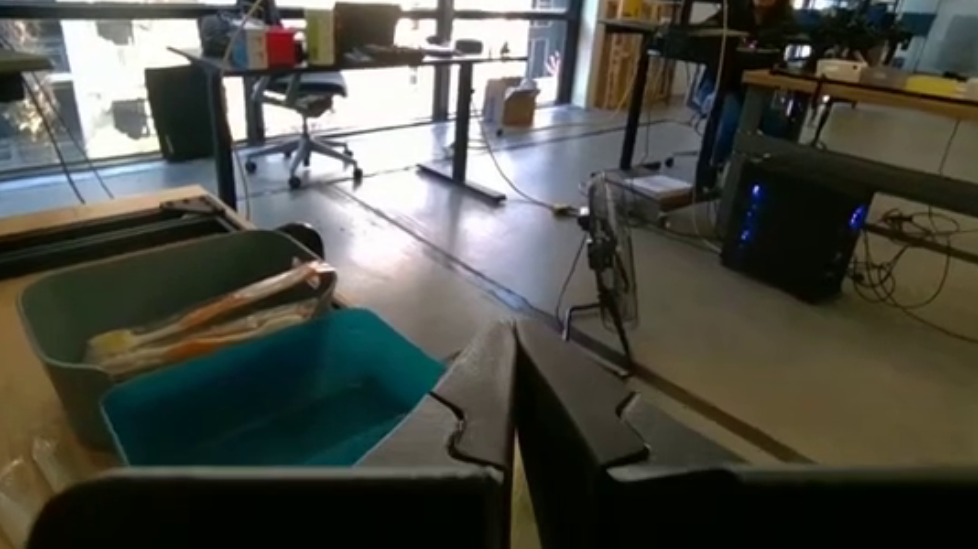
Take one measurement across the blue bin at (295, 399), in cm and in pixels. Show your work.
Physical size ≈ 19.9 cm
Edge pixels: (125, 460), (431, 359)
Apparent size = sqrt((431 - 125)^2 + (460 - 359)^2) = 322 px
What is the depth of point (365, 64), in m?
2.421
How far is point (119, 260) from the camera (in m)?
0.468
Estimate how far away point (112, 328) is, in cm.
46.9
